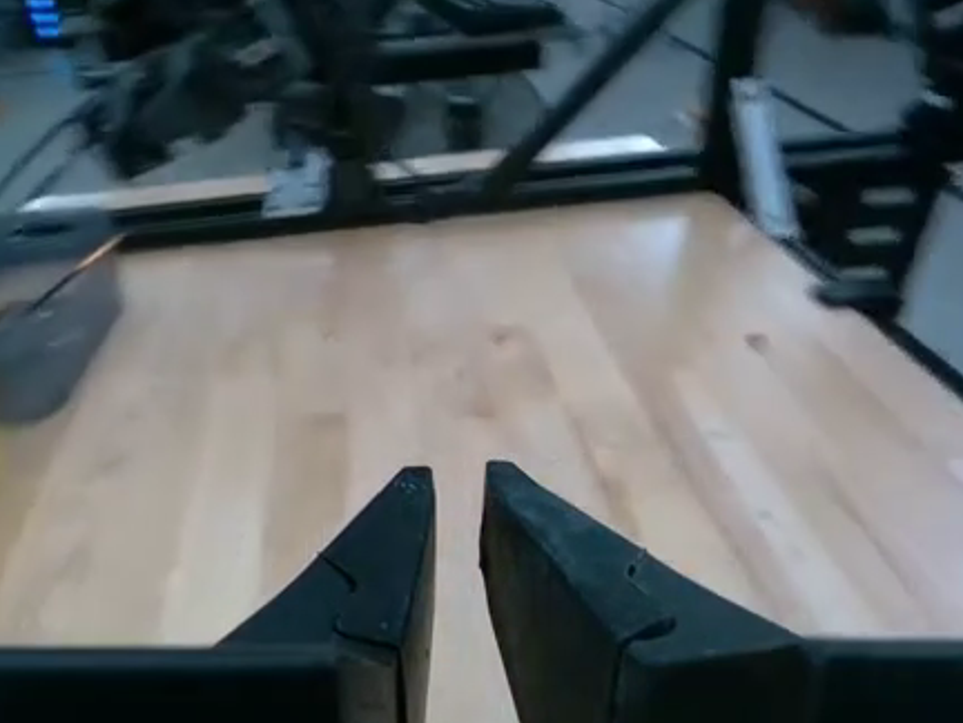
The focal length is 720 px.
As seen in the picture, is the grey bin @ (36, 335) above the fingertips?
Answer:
Yes.
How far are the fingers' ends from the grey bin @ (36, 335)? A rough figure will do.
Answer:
I estimate 43 centimetres.
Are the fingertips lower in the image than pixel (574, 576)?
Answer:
No.
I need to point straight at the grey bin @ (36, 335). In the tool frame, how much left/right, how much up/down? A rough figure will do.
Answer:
It's 24 centimetres left and 9 centimetres down in the gripper's frame.
